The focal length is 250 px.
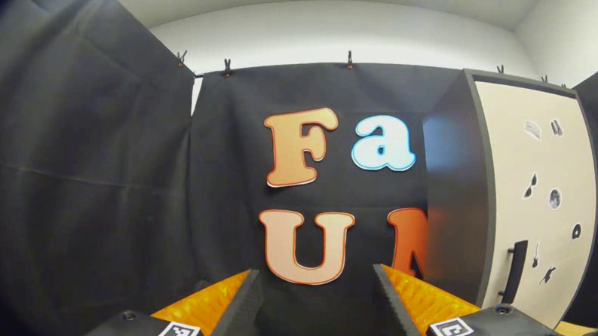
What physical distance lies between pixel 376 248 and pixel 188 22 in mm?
2409

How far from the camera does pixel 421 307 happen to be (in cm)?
8.5

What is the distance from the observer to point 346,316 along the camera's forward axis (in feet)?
2.35

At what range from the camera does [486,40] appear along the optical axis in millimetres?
1376

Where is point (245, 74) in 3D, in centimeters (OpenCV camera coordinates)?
(-25.1, -48.5, 101.2)

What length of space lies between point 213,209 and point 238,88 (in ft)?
1.93

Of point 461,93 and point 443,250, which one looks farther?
point 443,250

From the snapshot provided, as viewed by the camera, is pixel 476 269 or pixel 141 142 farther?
pixel 141 142

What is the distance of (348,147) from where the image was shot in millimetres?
860

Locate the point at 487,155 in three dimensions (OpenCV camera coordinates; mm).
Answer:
(319, -22, 319)

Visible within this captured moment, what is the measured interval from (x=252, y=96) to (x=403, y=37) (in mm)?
1335

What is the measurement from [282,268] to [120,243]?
1.818 feet

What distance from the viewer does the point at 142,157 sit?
2.084 ft

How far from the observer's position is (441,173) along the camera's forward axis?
1.713ft

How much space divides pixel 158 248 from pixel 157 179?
0.828ft

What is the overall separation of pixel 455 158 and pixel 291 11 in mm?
1858

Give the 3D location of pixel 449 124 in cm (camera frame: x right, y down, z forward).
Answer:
(34.0, -11.0, 46.2)

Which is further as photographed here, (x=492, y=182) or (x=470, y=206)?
(x=470, y=206)

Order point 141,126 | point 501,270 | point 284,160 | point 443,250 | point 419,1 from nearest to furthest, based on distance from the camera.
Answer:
point 501,270 < point 443,250 < point 141,126 < point 284,160 < point 419,1

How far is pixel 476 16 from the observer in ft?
4.58

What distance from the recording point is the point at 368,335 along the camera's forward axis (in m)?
0.67

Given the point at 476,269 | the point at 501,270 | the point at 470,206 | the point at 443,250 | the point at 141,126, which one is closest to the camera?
the point at 501,270

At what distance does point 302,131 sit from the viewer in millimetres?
909
